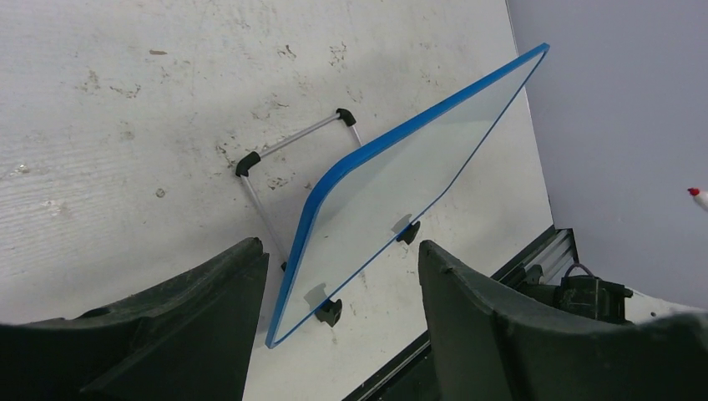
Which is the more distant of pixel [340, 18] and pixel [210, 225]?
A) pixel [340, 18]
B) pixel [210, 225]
A)
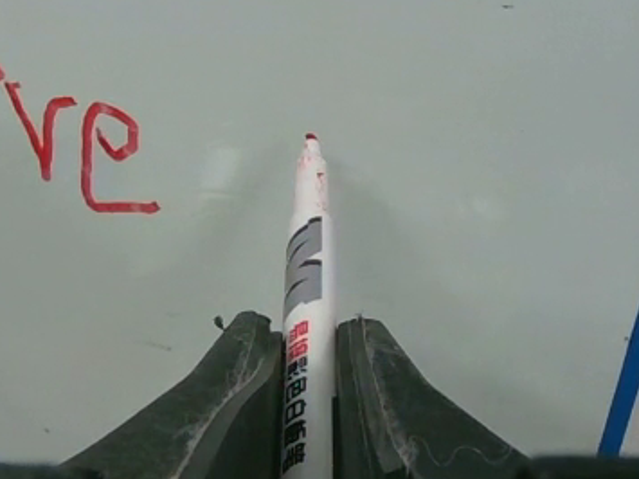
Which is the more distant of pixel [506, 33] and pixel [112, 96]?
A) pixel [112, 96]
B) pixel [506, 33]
A)
